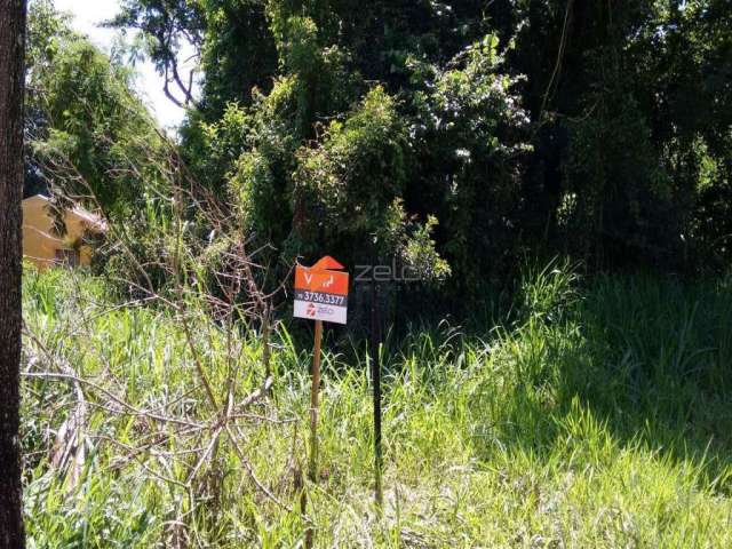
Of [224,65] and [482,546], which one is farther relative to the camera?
[224,65]

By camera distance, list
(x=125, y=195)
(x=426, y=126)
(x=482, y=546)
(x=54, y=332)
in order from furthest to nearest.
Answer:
(x=125, y=195) > (x=426, y=126) > (x=54, y=332) > (x=482, y=546)

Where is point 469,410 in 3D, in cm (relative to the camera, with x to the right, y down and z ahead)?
(73, 95, 522)

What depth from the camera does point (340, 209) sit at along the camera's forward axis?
657cm

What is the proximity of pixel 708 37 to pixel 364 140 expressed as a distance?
5199 millimetres

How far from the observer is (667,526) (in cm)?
388

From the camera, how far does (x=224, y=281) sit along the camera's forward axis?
6.98 meters

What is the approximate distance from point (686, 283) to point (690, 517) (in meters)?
4.65

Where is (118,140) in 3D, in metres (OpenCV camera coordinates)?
(-2.76, -1.50, 8.30)

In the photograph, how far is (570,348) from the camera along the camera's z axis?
615 cm

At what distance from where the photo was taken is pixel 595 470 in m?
4.45

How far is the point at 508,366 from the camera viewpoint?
5855 mm

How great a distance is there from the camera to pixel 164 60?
21.0m

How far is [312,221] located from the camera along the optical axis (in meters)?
6.64

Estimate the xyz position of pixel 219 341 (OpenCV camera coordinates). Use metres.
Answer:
(-1.05, 0.48, 5.31)

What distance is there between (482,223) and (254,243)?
226 cm

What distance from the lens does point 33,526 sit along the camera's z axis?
3.42 m

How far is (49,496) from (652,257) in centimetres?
680

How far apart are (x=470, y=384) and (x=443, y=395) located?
29cm

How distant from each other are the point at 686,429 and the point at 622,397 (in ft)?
1.77

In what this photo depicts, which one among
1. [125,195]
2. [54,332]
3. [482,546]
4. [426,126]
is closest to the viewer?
[482,546]

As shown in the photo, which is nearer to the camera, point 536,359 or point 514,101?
point 536,359

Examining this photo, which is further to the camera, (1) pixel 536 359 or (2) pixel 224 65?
(2) pixel 224 65
